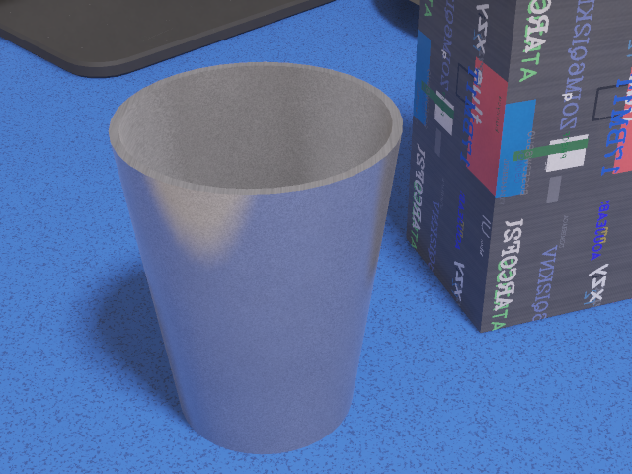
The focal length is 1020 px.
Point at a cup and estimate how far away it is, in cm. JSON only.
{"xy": [260, 254], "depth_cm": 27.9}
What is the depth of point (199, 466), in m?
0.330
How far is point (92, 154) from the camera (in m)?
0.509
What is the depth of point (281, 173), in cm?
35.1
